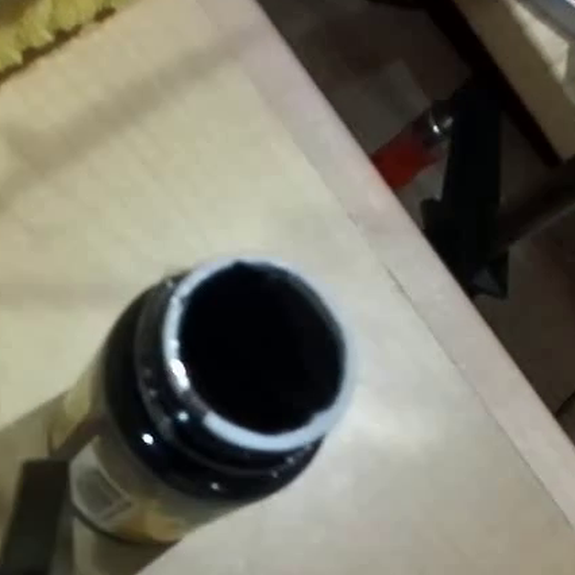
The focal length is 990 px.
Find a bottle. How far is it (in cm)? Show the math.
Position in the image: (203, 404)
Endpoints: (146, 290), (249, 501)
Apparent size = sqrt((249 - 146)**2 + (501 - 290)**2) = 235 px
Physical size ~ 4.4 cm
Distance = focal length * physical size / apparent size = 990 * 4.4 / 235 = 18.5 cm
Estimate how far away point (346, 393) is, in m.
0.175
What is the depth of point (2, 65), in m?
0.260
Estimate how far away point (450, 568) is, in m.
0.267
